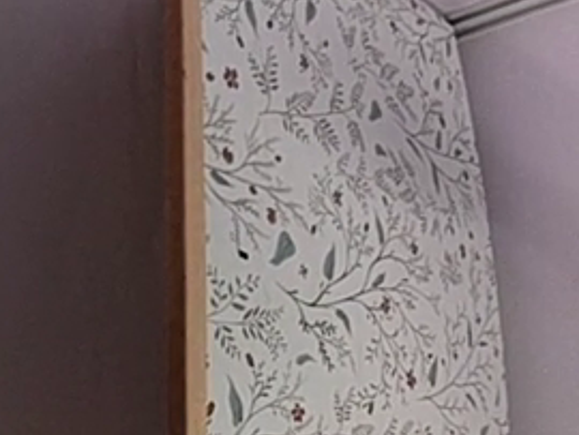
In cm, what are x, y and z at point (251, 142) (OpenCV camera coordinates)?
(-2.6, -5.2, 50.9)

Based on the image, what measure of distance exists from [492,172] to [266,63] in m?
0.50

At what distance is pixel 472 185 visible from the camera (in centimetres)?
86.7

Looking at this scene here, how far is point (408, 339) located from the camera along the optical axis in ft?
2.13

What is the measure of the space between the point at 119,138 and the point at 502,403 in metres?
0.61

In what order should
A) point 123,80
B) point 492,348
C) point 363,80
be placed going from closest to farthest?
point 123,80, point 363,80, point 492,348

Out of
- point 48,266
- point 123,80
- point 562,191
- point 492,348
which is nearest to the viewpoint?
point 48,266

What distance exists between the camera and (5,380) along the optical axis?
0.31 metres

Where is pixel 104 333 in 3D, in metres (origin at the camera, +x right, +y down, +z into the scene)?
(-0.093, 0.059, 0.360)

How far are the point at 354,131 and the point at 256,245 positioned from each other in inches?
7.73

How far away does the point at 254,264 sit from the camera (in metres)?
0.48

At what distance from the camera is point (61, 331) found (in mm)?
339

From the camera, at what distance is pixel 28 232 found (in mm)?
337

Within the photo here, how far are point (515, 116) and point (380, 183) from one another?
0.37 meters

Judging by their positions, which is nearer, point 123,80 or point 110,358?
point 110,358

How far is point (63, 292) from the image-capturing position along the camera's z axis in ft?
1.13

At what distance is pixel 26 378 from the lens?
12.54 inches

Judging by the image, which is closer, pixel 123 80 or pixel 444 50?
pixel 123 80

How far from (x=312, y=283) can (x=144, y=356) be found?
0.18m

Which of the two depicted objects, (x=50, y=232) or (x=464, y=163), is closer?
(x=50, y=232)

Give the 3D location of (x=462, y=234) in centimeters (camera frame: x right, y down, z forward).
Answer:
(19.3, 1.9, 80.4)

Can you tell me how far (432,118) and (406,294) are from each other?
23.7 centimetres

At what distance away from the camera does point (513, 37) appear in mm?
961
